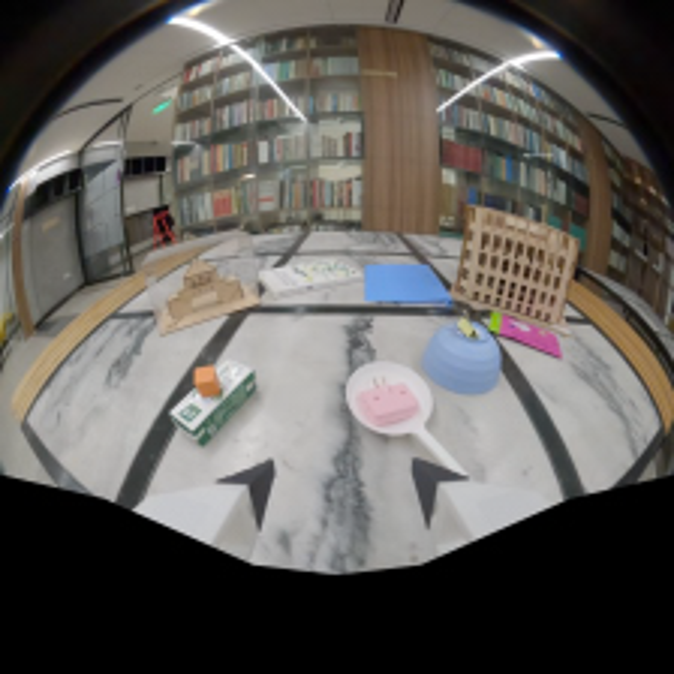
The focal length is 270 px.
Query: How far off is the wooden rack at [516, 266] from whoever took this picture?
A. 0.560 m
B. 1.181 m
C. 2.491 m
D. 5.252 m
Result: A. 0.560 m
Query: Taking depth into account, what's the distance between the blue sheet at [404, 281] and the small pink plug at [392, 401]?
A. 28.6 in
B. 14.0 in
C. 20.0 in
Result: C. 20.0 in
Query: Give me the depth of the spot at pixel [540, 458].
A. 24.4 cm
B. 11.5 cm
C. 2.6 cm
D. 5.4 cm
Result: A. 24.4 cm
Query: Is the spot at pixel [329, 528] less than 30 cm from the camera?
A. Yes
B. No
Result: A. Yes
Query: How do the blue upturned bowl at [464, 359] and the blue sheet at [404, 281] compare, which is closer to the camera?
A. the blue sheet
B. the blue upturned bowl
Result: B. the blue upturned bowl
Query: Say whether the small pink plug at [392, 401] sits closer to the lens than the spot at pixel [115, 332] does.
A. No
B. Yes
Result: B. Yes
